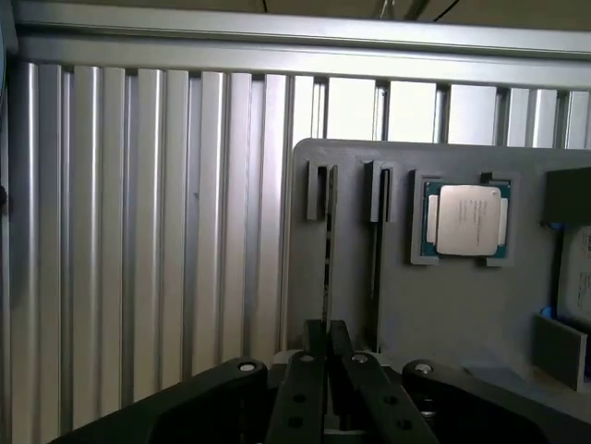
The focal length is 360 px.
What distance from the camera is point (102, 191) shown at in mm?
234

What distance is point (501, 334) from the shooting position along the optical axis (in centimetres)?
23.4

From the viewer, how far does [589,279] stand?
204 mm

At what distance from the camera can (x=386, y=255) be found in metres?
0.229

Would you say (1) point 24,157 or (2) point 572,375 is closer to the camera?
(2) point 572,375

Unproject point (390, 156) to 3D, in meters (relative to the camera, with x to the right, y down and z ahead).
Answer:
(0.060, -0.043, 0.227)

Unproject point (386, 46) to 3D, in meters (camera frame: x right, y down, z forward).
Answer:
(0.059, -0.116, 0.233)

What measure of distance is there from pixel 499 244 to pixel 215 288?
179mm

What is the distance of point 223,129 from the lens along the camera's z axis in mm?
234

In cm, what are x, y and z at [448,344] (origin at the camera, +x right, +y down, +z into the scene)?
(9.9, 7.6, 23.3)

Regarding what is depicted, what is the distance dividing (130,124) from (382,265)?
0.182 meters

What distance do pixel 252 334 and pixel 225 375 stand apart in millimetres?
148

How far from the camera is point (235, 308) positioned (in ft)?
0.782

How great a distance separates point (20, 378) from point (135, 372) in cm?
7.5

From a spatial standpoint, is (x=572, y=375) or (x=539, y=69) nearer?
(x=572, y=375)

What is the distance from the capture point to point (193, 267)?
0.781 feet

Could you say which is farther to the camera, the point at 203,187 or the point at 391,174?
the point at 203,187

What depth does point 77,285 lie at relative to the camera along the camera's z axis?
0.769 ft

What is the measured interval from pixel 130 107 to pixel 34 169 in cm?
7.3

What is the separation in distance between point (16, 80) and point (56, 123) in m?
0.035

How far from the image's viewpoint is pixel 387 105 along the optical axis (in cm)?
23.5
